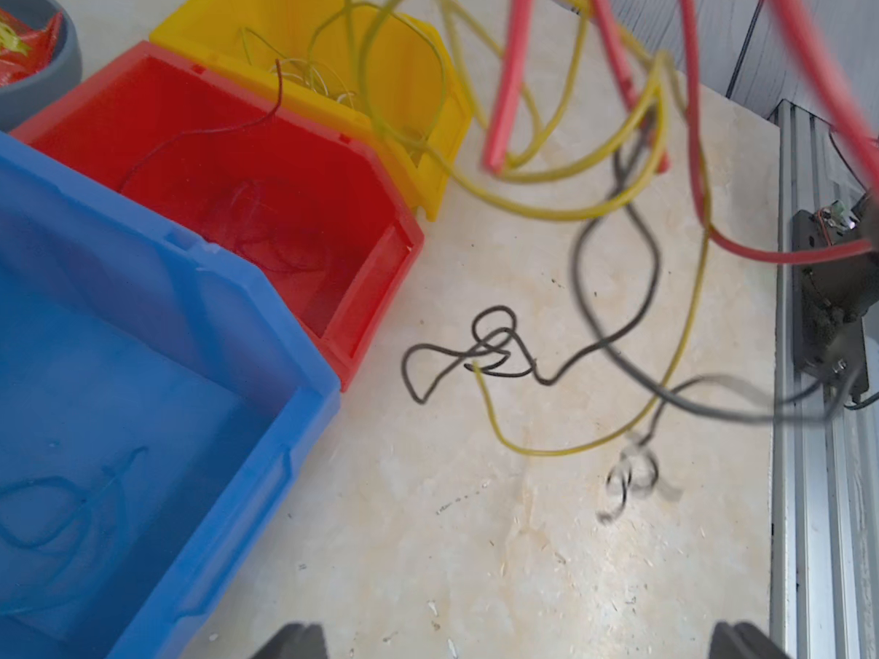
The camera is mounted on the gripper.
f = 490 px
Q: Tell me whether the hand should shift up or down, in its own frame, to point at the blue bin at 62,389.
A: Down.
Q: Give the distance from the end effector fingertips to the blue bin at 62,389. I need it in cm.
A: 27.7 cm.
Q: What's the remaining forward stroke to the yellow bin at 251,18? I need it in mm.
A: 347 mm.
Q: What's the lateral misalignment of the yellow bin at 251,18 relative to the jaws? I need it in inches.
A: Left 7.0 in.
